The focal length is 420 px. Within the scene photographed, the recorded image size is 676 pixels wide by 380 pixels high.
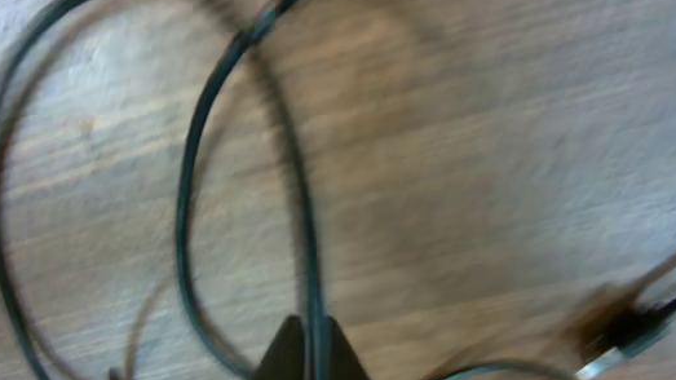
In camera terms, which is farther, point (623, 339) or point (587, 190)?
point (623, 339)

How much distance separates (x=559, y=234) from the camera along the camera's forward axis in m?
0.138

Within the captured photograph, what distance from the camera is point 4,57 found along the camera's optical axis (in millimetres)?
107

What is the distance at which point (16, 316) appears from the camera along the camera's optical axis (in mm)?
144

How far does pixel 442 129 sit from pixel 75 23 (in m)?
0.104

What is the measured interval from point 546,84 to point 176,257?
0.123 metres

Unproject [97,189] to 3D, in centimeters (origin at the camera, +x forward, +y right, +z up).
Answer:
(12.5, -7.4, 0.0)

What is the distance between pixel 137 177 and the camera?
4.87 inches

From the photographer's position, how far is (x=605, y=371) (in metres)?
0.164

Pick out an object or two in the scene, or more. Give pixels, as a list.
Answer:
- cables (310, 253)

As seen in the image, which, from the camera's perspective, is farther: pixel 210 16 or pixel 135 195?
pixel 135 195

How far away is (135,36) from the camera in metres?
0.107

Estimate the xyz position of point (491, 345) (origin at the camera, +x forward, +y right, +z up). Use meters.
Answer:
(0.156, 0.056, -0.056)

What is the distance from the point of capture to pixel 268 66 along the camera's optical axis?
0.112 meters

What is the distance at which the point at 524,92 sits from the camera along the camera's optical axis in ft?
0.387

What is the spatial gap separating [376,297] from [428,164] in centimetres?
5.1

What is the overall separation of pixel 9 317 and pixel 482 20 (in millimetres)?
183

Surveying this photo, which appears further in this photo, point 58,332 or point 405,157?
point 58,332
